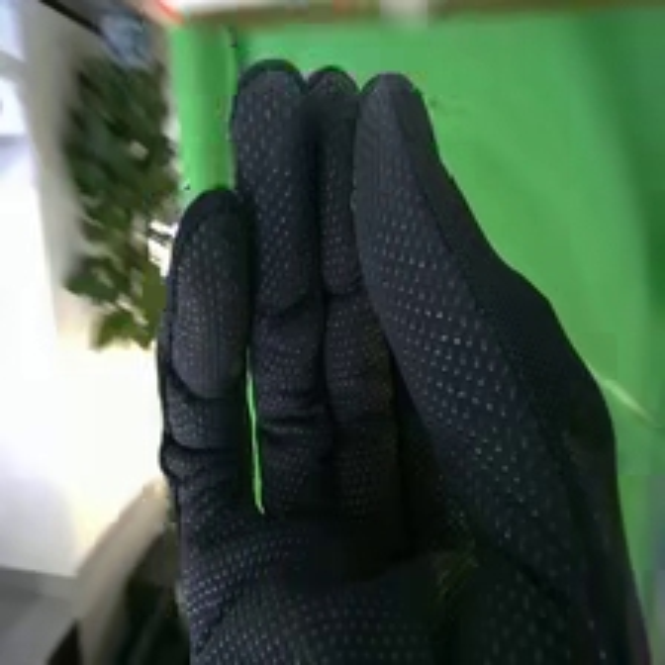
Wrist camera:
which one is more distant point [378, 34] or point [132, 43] point [132, 43]
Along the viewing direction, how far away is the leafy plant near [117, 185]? 246cm
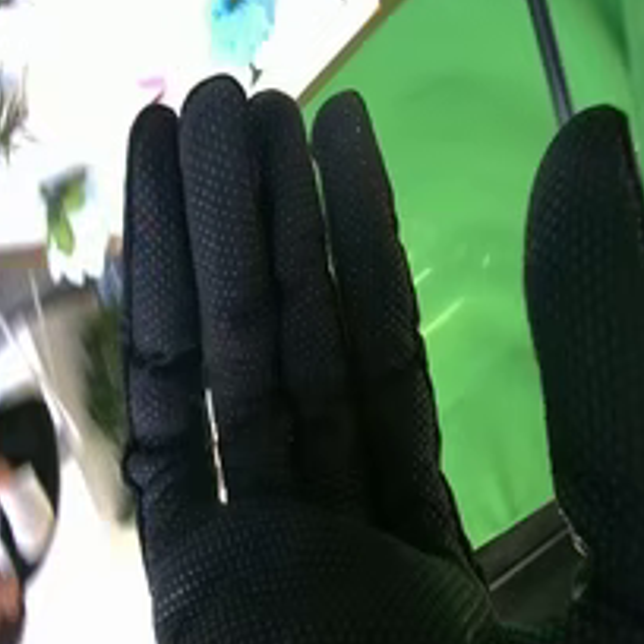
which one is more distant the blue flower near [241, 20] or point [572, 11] point [572, 11]
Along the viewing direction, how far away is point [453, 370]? 145cm
